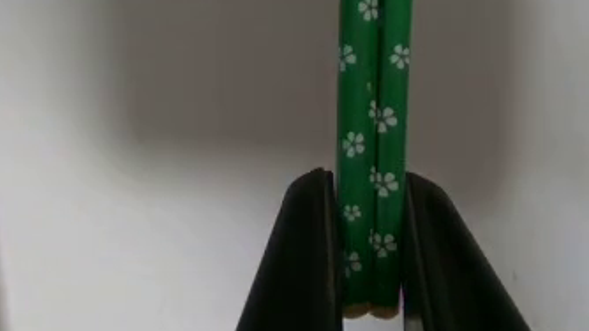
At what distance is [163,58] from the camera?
151 mm

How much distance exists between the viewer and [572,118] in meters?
0.150

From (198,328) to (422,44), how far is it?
102 mm

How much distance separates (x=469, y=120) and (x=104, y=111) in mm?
96

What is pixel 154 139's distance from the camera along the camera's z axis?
0.157 metres

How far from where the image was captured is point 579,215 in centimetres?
15.5

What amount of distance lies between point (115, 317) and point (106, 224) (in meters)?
0.029

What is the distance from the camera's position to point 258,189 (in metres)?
0.159

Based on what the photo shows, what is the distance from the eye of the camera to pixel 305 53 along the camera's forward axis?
5.87 inches

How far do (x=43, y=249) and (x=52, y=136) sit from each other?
33 mm

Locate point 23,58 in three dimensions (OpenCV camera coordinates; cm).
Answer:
(-6.8, -2.7, 15.1)

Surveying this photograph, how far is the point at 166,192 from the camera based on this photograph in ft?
0.526

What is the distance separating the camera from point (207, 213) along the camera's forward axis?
16.1cm

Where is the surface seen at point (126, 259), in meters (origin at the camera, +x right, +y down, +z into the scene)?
(-0.048, 0.027, 0.165)

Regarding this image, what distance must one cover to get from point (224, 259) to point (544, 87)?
0.099 meters

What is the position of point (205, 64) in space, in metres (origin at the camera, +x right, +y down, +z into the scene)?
(-0.023, -0.026, 0.151)

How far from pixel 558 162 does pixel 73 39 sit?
0.131 m

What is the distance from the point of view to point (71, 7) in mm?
148
